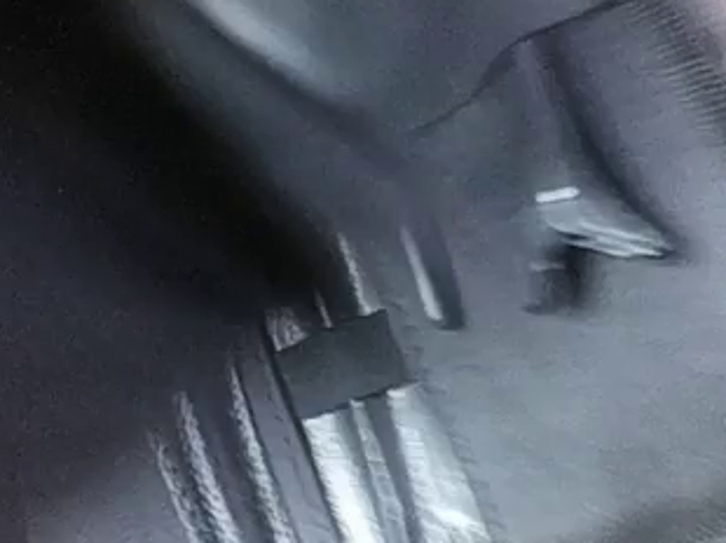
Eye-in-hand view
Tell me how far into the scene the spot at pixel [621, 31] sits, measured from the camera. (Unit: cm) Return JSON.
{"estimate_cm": 16.8}

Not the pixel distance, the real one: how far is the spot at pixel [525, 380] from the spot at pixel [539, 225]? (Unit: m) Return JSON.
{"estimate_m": 0.033}

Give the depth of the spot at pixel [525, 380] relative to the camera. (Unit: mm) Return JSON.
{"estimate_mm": 167}

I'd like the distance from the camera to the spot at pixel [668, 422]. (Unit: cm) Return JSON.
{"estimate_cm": 15.7}

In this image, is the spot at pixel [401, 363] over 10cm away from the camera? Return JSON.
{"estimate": true}

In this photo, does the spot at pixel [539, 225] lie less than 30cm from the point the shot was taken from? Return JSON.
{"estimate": true}

